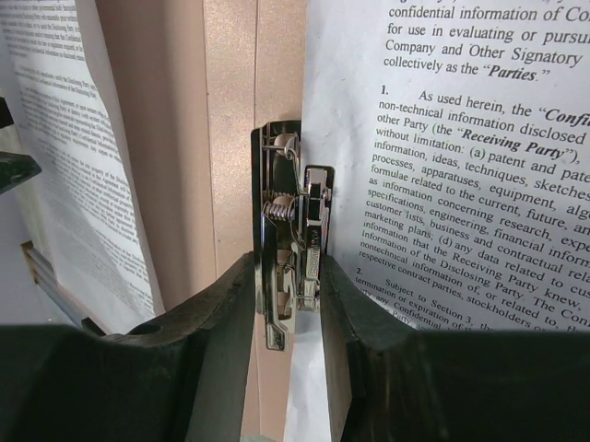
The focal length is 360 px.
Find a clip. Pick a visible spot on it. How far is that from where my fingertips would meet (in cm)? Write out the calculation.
Where the fingertips would meet: pixel (289, 264), depth: about 14.9 cm
Clip: pixel (291, 211), depth: about 12.6 cm
Ahead = object depth - fingertip depth = 12.6 - 14.9 = -2.3 cm
Right of the fingertips: about 0.2 cm
Down from the fingertips: about -2.1 cm
Straight-line distance = sqrt(ahead^2 + right^2 + down^2) = sqrt((-2.3)^2 + 0.2^2 + (-2.1)^2) = 3.1 cm
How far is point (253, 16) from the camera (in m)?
0.113
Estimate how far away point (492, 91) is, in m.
0.081
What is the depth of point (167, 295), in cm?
23.8
